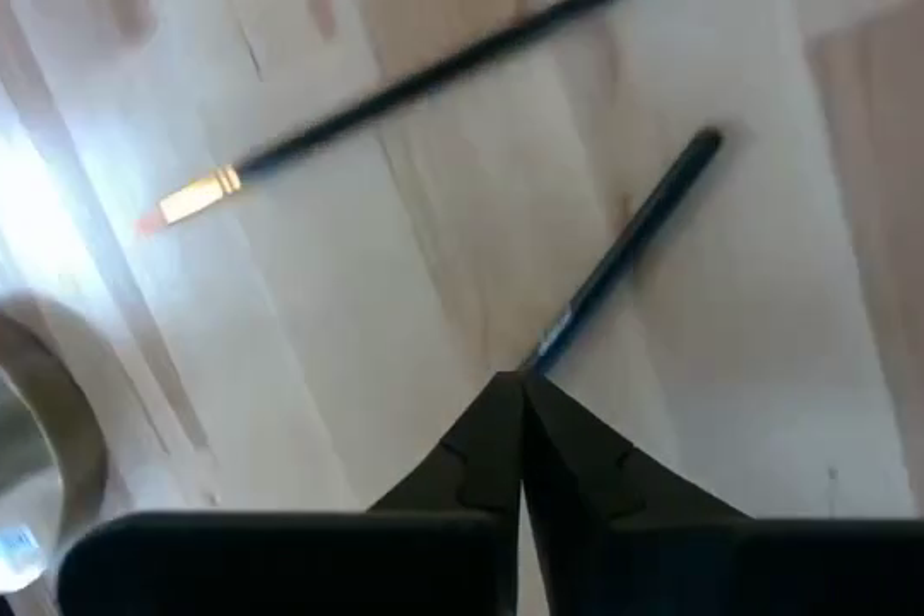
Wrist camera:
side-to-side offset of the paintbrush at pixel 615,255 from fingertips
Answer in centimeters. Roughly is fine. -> 2 cm to the right, roughly.
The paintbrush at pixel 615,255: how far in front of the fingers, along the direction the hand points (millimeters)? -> 22 mm along the approach axis.
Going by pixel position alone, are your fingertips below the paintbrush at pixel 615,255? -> Yes.
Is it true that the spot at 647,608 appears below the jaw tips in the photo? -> Yes.
